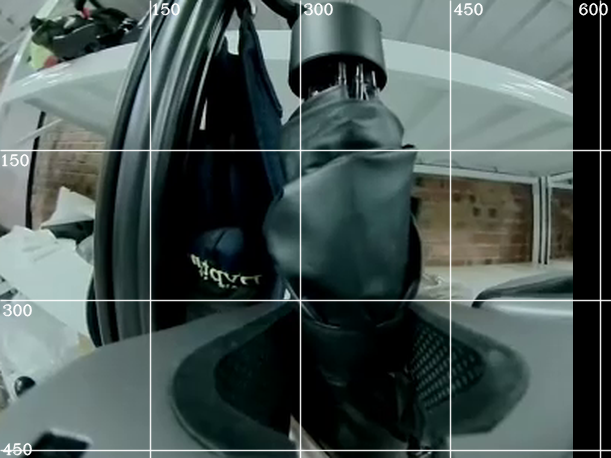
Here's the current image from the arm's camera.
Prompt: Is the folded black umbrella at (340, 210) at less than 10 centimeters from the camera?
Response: yes

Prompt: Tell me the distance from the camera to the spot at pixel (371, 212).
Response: approx. 7.2 centimeters

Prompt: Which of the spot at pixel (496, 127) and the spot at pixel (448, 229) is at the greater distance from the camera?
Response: the spot at pixel (448, 229)

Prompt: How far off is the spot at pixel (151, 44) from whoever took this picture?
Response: approx. 9.9 centimeters

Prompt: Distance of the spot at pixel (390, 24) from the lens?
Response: approx. 50.9 centimeters

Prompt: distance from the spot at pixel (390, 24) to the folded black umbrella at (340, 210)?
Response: approx. 84.6 centimeters

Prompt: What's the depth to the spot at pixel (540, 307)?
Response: approx. 6.7 centimeters

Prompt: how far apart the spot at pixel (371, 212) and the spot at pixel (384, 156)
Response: approx. 2.0 centimeters

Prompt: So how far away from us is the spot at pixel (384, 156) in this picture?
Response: approx. 7.0 centimeters

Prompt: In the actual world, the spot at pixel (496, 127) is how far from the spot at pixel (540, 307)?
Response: approx. 51.6 centimeters

